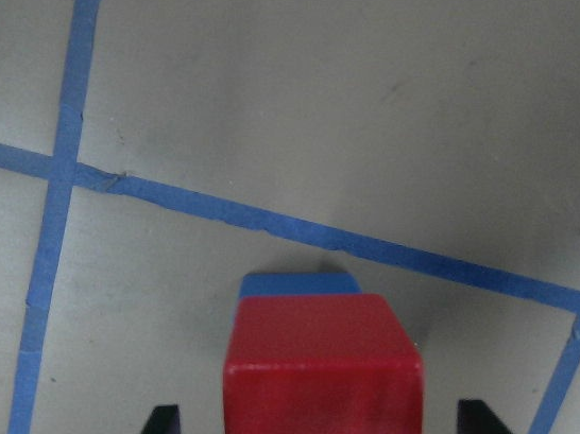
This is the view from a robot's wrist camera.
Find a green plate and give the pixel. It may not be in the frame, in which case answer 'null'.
null
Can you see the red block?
yep
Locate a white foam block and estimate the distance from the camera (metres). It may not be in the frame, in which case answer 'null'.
null
